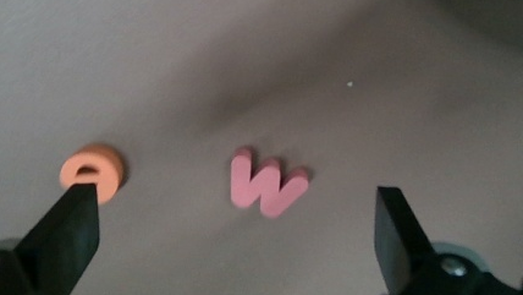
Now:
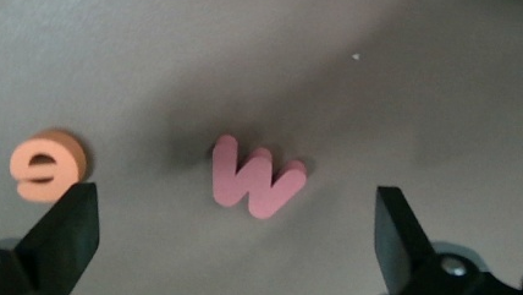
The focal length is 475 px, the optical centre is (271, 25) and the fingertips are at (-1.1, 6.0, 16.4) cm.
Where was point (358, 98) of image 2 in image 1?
[350, 116]
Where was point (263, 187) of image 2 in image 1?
[273, 191]
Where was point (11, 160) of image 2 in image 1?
[61, 171]
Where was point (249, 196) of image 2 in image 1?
[261, 199]
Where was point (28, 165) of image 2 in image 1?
[76, 175]
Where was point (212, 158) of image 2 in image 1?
[230, 167]
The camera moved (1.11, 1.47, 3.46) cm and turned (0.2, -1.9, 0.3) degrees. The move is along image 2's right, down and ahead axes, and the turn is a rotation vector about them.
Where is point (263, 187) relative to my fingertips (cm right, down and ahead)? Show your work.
Same point in image 1: (273, 191)
Lens distortion: small
With the camera's turn undone = (273, 191) rotated by (-0.2, 1.9, -0.3) degrees = (290, 193)
Parallax in x = 290 − 263 = 27 px
Pixels from centre = 290 − 271 = 19 px
Depth = (focal length × move right − pixels from centre × move ahead) ÷ parallax = (475 × 1.11 − 19 × 3.46) ÷ 27 = (527.25 − 65.74) ÷ 27 = 461.51 ÷ 27 = 17.1 cm
Right of the camera = (x − centre x) × depth ÷ focal length = (263 − 271) × 17.1 ÷ 475 = -0.3 cm
Down from the camera = (y − centre y) × depth ÷ focal length = (187 − 25) × 17.1 ÷ 475 = 5.8 cm
From the fingertips = (right, down, depth) − fingertips = (-0.3, 5.8, 17.1) − (-1.1, 6.0, 16.4) = (0.8, -0.2, 0.7) cm
Would the fingertips close on that exact spot? maybe
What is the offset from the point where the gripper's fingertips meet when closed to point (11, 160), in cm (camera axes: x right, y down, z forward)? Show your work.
Same point in image 1: (61, 171)
Lens distortion: small
With the camera's turn undone = (61, 171) rotated by (-0.2, 1.9, -0.3) degrees = (80, 172)
Parallax in x = 80 − 11 = 69 px
Pixels from centre = 80 − 271 = -191 px
Depth = (focal length × move right − pixels from centre × move ahead) ÷ parallax = (475 × 1.11 − (-191) × 3.46) ÷ 69 = (527.25 − (-660.86)) ÷ 69 = 1188.11 ÷ 69 = 17.2 cm
Right of the camera = (x − centre x) × depth ÷ focal length = (11 − 271) × 17.2 ÷ 475 = -9.4 cm
Down from the camera = (y − centre y) × depth ÷ focal length = (160 − 25) × 17.2 ÷ 475 = 4.9 cm
From the fingertips = (right, down, depth) − fingertips = (-9.4, 4.9, 17.2) − (-1.1, 6.0, 16.4) = (-8.3, -1.1, 0.8) cm
Would the fingertips close on that exact spot? no
